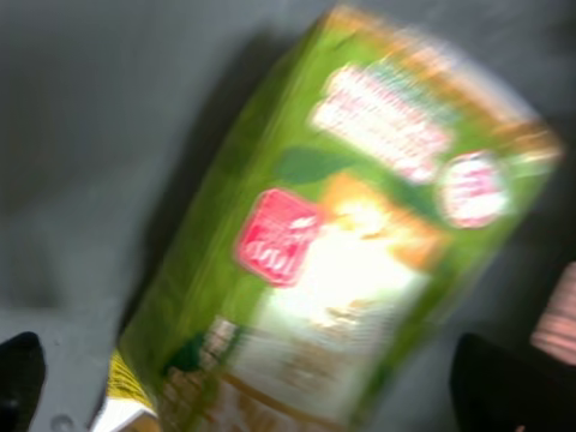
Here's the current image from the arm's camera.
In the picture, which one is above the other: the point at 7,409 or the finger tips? The finger tips appear above the point at 7,409 in the picture.
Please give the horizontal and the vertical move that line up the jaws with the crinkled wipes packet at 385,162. I'd say 0.03 m to the right and 0.05 m up.
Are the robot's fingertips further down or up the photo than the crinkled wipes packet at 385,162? The robot's fingertips are further down in the photo.
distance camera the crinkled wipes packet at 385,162 Somewhere near 0.07 m.
